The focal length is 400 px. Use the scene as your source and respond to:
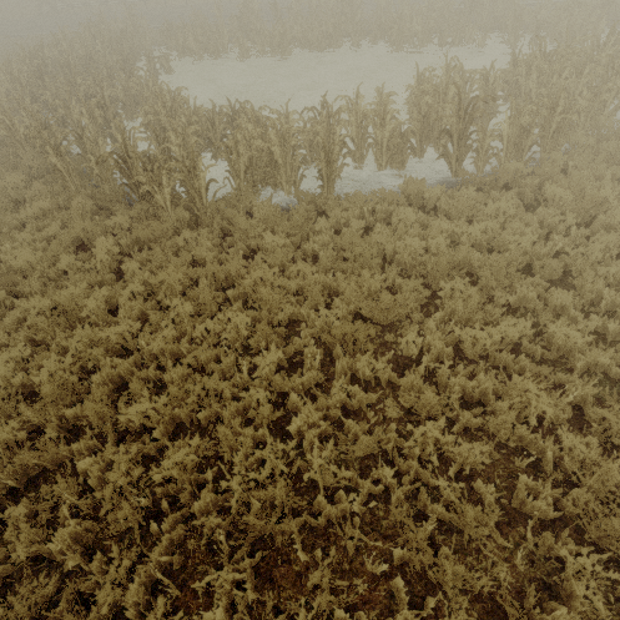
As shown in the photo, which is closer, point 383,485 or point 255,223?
point 383,485

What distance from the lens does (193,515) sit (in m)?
4.76

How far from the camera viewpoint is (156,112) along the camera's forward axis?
11201 millimetres

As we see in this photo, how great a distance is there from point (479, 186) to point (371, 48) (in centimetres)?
1336

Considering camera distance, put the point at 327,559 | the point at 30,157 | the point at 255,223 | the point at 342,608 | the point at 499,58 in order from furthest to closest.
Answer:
the point at 499,58 → the point at 30,157 → the point at 255,223 → the point at 327,559 → the point at 342,608

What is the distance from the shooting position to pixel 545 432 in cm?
516

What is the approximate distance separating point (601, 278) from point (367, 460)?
4778 millimetres

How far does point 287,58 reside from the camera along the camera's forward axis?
728 inches

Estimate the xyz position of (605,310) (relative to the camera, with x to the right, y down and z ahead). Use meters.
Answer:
(4.48, -0.02, 6.30)

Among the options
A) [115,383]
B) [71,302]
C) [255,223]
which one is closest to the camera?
[115,383]

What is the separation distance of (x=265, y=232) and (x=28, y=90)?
42.6ft

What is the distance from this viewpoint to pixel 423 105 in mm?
10239

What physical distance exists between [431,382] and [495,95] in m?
9.14

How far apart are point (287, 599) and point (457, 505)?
77.7 inches

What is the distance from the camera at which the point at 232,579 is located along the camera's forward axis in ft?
13.2

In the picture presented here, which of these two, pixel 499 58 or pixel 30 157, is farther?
pixel 499 58

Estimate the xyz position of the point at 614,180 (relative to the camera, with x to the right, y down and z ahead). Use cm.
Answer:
(634, -273, 852)

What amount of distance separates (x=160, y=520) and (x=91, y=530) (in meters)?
0.77

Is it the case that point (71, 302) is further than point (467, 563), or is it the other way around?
point (71, 302)

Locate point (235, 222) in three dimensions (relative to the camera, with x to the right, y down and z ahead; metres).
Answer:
(-1.64, -1.91, 8.51)

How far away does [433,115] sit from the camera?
380 inches

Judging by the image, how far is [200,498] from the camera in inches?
188

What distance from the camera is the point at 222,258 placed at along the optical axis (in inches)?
305
